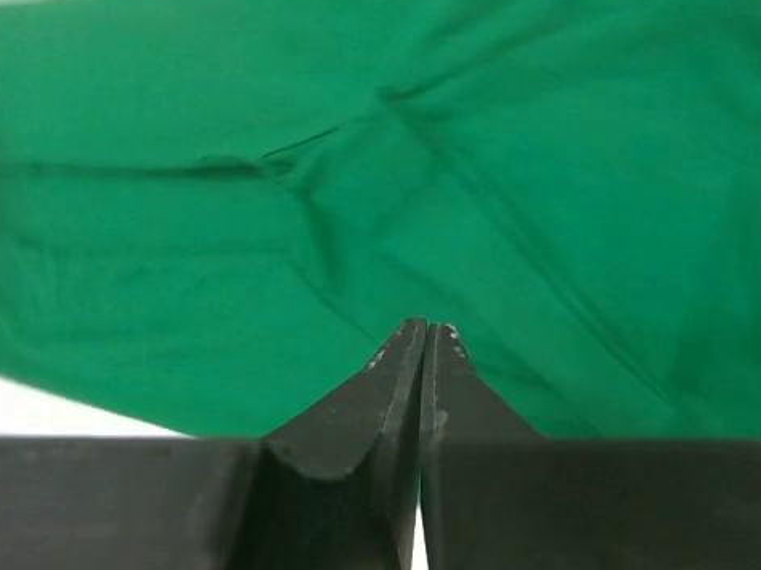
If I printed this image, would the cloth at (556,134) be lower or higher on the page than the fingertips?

higher

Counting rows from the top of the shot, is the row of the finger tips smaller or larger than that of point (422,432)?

smaller

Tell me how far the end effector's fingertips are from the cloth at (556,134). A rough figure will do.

0.11 metres

